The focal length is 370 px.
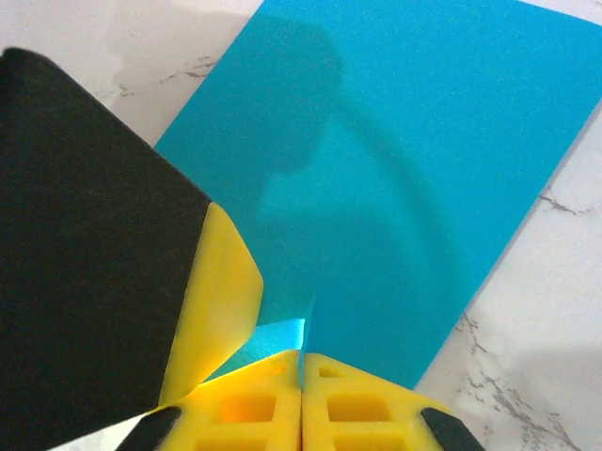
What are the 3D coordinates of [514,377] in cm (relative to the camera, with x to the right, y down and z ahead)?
(5.2, 3.6, 8.9)

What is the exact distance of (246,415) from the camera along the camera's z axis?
72 mm

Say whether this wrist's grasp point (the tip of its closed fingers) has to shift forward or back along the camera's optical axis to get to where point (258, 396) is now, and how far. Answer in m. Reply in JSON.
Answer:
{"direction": "back", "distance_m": 0.023}

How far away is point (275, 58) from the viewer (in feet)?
0.376

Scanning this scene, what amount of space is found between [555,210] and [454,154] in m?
0.029

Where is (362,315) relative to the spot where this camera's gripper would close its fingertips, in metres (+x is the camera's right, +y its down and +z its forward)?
(0.015, -0.013, 0.003)

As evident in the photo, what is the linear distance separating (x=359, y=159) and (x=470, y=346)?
0.187 ft

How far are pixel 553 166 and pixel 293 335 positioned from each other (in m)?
0.082

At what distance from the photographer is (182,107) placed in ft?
0.380

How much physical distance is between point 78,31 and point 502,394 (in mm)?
171

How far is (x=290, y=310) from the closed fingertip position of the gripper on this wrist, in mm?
16

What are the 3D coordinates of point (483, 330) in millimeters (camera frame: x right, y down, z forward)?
(46, 26, 92)

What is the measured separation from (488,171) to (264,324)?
0.239ft

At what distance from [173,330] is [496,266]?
0.079m

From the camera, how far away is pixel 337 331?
0.316 ft

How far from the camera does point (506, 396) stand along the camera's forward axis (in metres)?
0.089

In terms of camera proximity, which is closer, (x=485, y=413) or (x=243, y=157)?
(x=485, y=413)

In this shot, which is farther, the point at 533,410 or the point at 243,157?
the point at 243,157

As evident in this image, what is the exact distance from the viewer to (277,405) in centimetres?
6.6

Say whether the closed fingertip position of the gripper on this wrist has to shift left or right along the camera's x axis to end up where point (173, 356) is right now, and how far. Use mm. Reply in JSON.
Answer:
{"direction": "left", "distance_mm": 22}

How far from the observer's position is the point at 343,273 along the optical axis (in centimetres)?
9.9

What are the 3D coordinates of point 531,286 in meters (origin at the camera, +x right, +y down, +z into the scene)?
(0.058, 0.015, 0.093)

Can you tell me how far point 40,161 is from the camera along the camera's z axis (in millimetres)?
49

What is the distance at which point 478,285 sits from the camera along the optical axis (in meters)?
0.094

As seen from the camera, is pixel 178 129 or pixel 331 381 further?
pixel 178 129
